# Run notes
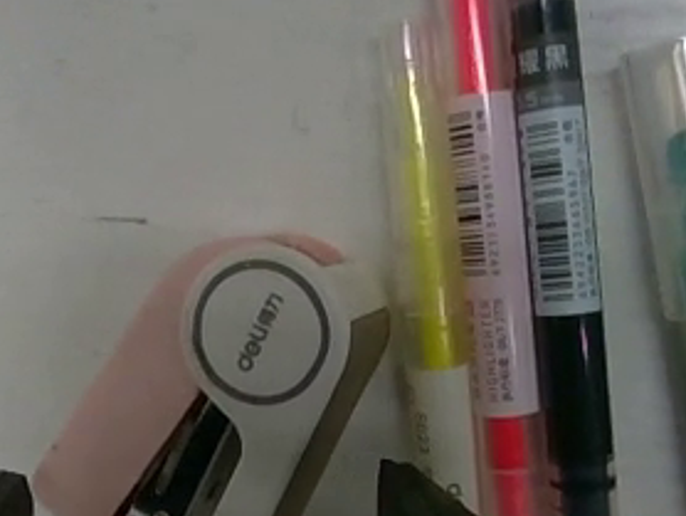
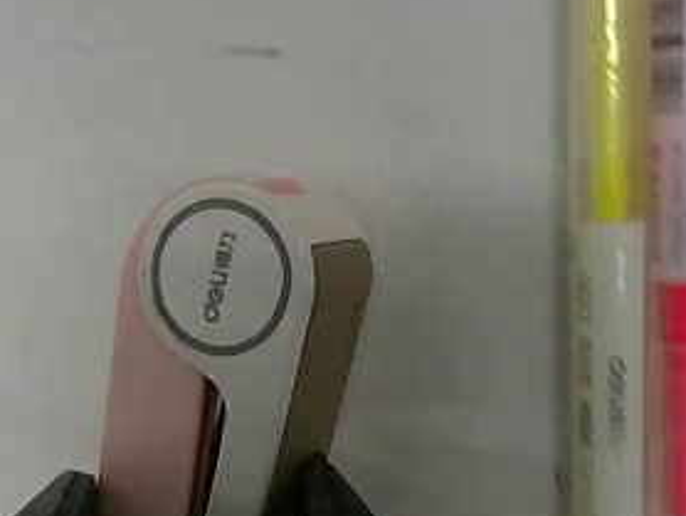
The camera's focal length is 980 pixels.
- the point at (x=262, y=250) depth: 12.6 centimeters
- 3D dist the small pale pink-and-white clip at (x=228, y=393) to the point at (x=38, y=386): 6.7 centimeters
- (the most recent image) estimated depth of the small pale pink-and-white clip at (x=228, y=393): 12.8 centimeters
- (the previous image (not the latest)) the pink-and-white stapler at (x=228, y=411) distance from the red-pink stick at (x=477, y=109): 5.7 centimeters
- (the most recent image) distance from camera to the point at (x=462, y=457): 15.2 centimeters
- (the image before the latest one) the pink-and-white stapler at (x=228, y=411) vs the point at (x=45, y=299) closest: The pink-and-white stapler at (x=228, y=411)
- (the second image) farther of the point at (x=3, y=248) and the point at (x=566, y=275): The point at (x=3, y=248)
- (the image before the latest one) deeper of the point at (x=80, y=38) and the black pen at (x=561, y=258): The point at (x=80, y=38)
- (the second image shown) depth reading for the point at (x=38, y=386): 17.9 centimeters
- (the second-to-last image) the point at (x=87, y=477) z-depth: 15.1 centimeters
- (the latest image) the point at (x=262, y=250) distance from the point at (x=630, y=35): 5.6 centimeters
